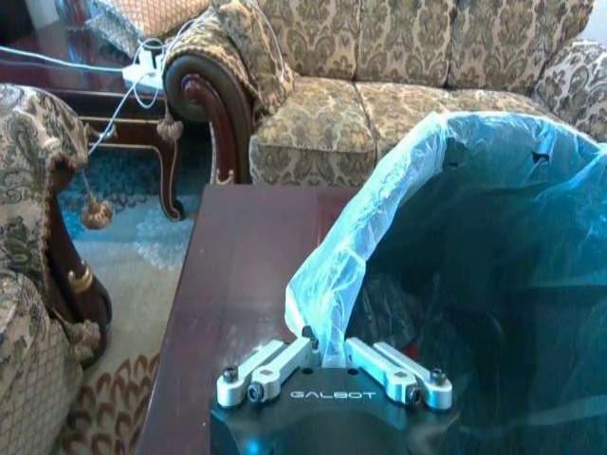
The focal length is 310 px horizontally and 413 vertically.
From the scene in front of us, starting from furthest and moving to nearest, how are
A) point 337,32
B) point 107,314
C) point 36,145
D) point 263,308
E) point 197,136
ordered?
point 337,32, point 197,136, point 107,314, point 36,145, point 263,308

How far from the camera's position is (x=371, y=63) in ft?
5.49

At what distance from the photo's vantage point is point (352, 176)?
130.5 centimetres

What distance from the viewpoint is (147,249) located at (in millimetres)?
1422

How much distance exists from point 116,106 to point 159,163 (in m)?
0.24

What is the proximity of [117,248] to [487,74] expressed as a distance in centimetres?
204.0

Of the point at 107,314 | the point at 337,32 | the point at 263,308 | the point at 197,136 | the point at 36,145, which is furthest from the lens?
the point at 337,32

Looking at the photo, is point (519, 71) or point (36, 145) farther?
point (519, 71)

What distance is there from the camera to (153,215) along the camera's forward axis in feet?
5.07

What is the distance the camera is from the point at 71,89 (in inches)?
49.69

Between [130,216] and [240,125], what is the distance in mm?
730

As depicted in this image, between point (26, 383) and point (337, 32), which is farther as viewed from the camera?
point (337, 32)

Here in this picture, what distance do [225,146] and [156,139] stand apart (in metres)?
0.33

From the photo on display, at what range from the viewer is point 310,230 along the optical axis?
2.588ft

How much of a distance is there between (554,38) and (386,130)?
118.2cm

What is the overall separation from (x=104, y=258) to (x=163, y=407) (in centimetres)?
113.4

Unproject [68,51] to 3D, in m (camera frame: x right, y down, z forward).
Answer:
(-1.153, -0.645, 1.484)

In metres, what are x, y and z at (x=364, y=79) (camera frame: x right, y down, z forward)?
(0.316, -0.619, 1.692)

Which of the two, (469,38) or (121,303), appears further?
(469,38)

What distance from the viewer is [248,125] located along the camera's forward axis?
1264 mm

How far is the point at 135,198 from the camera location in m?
1.61

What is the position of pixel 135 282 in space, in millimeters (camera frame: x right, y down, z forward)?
(-733, 171, 1310)

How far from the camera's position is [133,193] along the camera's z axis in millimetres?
1625
